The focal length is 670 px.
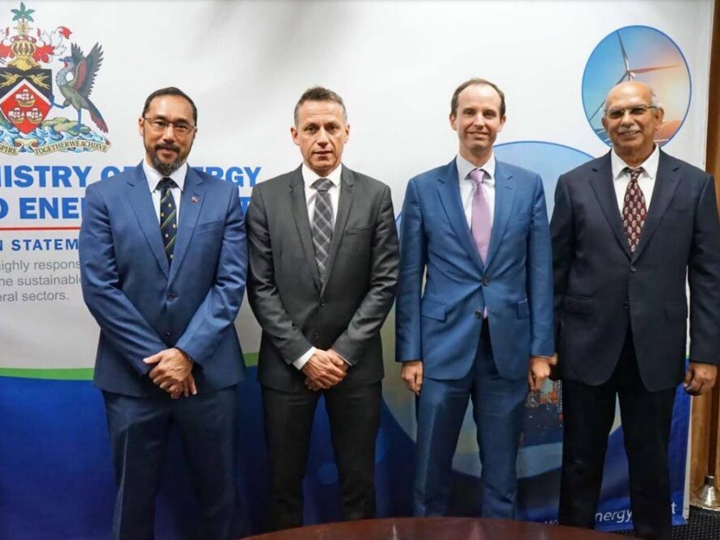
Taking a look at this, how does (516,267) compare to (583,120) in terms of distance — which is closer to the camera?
(516,267)

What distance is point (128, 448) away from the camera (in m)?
2.31

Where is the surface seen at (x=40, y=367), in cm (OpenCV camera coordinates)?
(-131, 40, 273)

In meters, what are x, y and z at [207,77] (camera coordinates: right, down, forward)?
(-0.63, -0.80, 2.77)

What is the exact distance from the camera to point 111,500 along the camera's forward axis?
283cm

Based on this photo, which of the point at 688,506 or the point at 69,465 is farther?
the point at 688,506

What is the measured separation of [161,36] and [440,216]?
53.3 inches

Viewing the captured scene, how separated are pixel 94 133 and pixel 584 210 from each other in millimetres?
1953

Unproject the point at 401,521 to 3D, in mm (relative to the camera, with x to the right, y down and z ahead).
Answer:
(101, 618, 1653)

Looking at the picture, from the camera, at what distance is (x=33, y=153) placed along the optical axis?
2660 mm

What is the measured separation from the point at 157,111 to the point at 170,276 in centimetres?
58

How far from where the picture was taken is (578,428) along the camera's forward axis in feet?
8.58

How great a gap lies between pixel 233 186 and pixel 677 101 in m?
2.14

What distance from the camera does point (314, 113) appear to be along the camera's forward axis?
246 centimetres

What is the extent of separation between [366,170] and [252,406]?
1149 mm

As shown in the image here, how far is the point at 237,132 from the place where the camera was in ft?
9.29

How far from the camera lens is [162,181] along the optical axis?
94.6 inches

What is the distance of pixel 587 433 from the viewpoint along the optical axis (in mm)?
2607

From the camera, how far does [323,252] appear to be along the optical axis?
2453 millimetres

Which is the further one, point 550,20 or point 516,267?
point 550,20

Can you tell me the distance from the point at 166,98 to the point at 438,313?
1241 mm
